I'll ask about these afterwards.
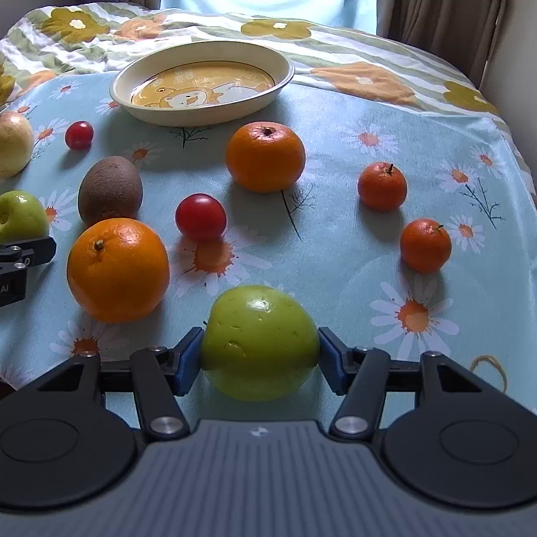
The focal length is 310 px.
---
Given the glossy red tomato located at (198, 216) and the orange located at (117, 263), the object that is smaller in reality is the glossy red tomato.
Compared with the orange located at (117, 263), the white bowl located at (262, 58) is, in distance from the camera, farther.
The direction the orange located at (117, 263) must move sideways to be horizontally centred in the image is right.
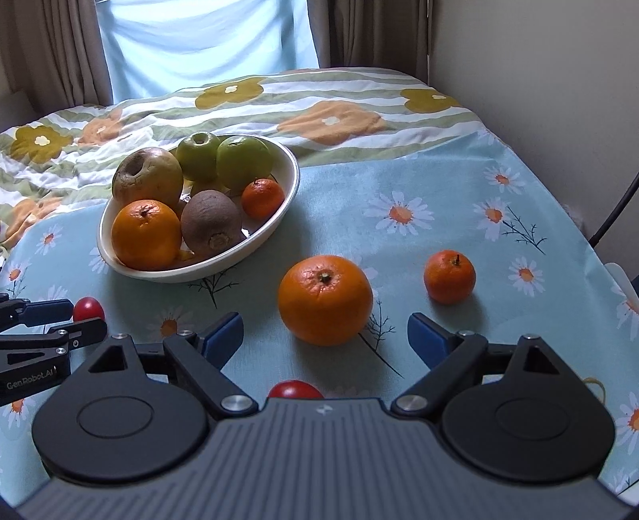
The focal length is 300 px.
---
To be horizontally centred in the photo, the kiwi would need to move right.
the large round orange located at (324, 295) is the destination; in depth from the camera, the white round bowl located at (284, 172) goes closer
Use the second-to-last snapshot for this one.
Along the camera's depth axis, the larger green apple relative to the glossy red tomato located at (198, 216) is closer.
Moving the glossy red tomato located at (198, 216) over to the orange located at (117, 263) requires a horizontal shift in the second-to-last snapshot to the left.
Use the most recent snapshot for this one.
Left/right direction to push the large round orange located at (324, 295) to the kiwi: left.
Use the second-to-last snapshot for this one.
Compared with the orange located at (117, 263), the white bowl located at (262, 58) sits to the right in the photo.
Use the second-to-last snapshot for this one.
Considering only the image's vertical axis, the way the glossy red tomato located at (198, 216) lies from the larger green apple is up.
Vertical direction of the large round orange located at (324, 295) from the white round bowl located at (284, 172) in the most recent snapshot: down
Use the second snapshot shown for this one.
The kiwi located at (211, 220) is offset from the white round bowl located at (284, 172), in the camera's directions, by 47 mm left, 49 mm down and 57 mm back.
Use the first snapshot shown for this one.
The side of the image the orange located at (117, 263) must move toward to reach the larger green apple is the right.
